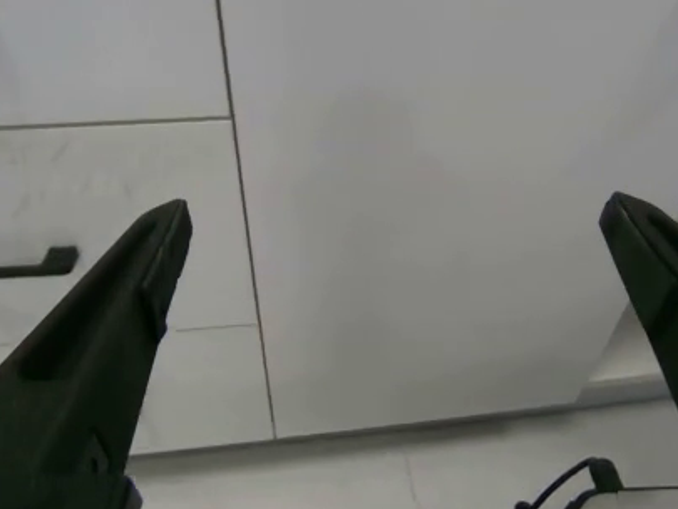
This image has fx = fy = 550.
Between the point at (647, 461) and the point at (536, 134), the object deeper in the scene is the point at (647, 461).
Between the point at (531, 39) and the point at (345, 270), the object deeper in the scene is the point at (345, 270).
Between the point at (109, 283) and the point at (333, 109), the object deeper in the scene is the point at (333, 109).
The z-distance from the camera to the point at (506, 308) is 21.8 inches.
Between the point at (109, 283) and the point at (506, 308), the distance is 19.8 inches.
